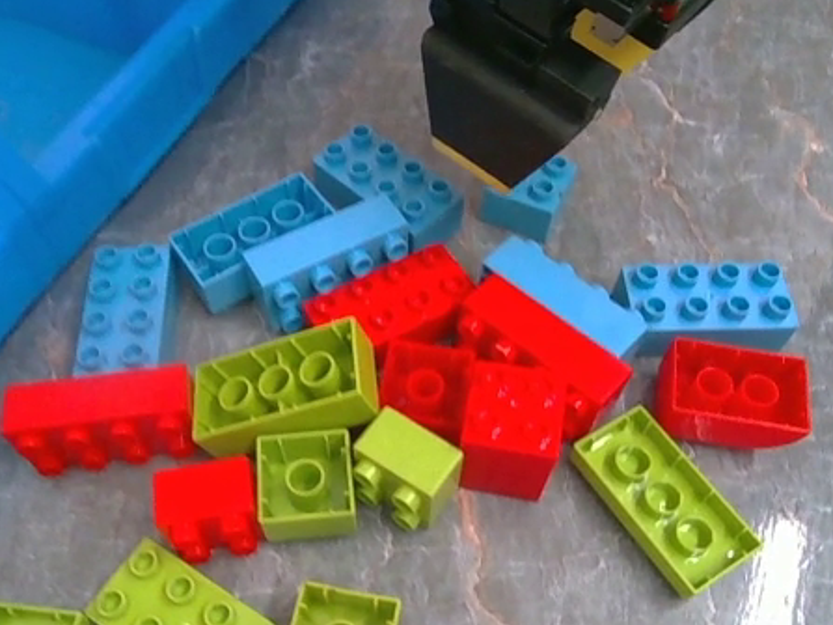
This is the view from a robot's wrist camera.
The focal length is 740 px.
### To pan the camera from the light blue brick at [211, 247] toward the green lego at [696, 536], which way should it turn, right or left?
right

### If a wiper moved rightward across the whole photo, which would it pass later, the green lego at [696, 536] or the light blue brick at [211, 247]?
the green lego

